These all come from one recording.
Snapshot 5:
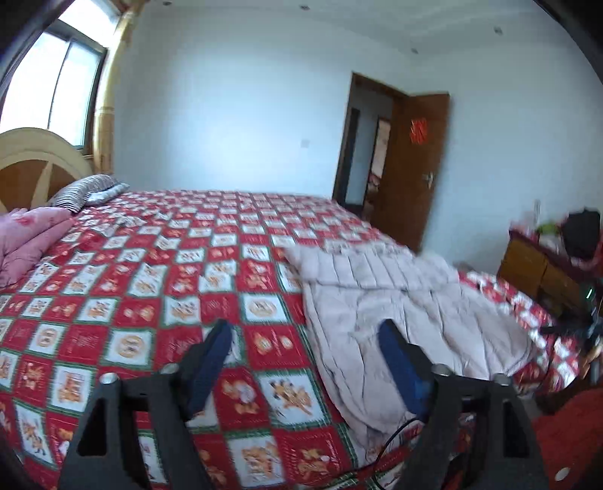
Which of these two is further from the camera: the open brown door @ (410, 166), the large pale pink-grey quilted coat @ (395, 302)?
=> the open brown door
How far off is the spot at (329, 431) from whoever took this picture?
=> 231 mm
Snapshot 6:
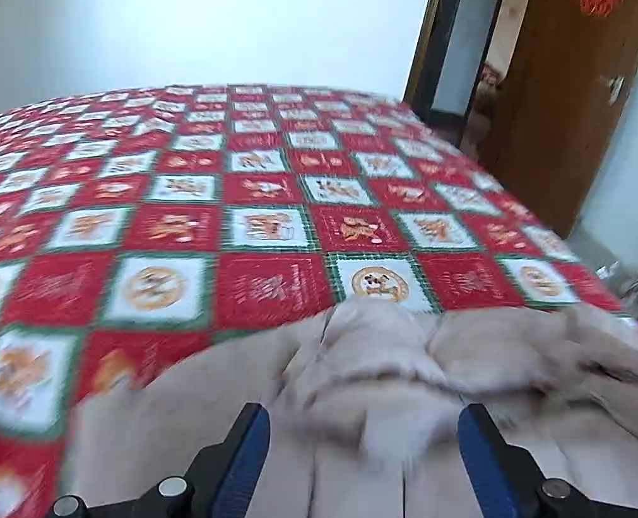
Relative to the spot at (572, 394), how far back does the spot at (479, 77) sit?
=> 3367 mm
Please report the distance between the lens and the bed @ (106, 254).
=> 324 mm
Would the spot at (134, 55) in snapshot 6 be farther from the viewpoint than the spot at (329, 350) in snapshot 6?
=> yes
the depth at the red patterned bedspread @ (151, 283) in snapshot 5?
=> 423 mm
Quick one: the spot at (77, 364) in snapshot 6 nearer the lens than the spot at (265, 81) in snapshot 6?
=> yes
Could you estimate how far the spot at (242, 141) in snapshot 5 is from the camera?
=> 2071 mm
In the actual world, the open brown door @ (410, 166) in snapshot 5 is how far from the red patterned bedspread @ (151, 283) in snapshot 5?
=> 2793 mm
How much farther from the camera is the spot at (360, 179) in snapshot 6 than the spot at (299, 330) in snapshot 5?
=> 143 mm
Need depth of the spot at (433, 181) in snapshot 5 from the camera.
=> 2110 mm
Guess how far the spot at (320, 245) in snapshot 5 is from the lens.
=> 767 mm
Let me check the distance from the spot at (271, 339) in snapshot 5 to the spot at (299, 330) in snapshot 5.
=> 53 mm
